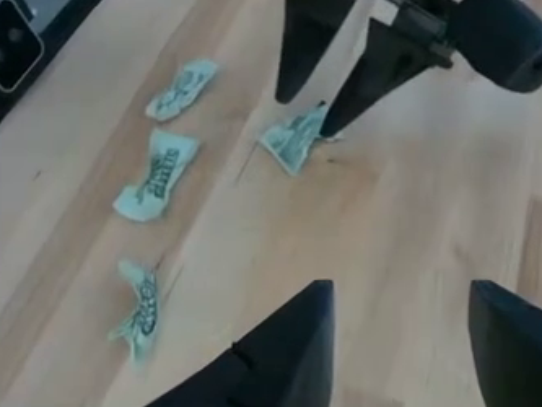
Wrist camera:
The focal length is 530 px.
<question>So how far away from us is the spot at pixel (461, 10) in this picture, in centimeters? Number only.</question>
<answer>21.9</answer>
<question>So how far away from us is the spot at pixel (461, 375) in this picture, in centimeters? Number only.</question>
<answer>24.1</answer>
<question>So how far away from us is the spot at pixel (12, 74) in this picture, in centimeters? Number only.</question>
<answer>34.2</answer>
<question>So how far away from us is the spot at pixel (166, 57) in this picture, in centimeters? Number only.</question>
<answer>36.7</answer>
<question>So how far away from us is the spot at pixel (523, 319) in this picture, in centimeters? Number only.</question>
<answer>7.8</answer>
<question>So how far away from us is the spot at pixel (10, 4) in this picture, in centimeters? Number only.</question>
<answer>33.4</answer>
